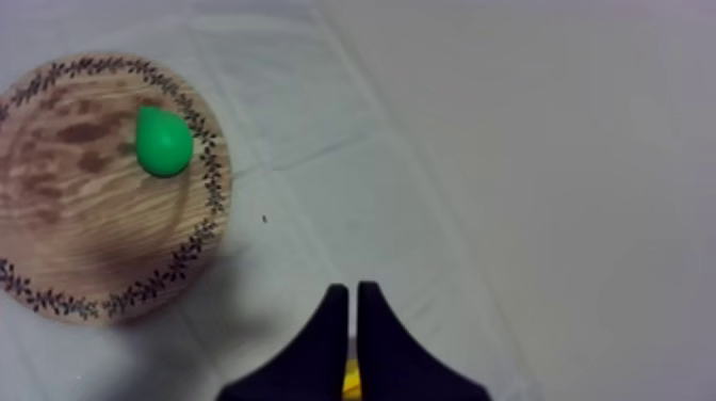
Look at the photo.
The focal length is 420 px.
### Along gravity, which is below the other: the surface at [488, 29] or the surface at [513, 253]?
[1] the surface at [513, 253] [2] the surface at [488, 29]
[1] the surface at [513, 253]

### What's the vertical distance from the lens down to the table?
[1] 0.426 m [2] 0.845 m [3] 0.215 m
[1] 0.426 m

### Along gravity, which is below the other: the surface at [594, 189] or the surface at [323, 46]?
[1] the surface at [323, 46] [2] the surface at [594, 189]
[1] the surface at [323, 46]

